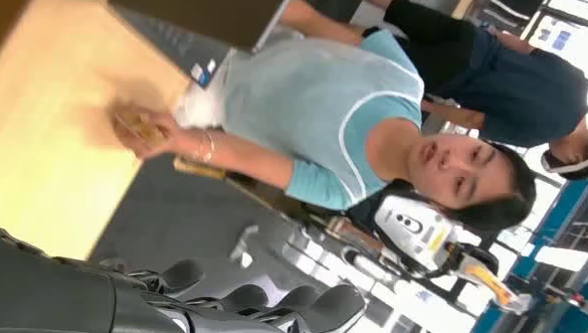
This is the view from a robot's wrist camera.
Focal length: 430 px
The distance between the lens and point (x=238, y=73) is 96.8 cm.
In camera coordinates, point (x=272, y=81) has a depth of 94.2 cm.
The depth of point (x=297, y=273) is 355.3 cm.
In terms of distance to the camera, between point (x=281, y=34) and point (x=432, y=165) the larger belongs to point (x=281, y=34).
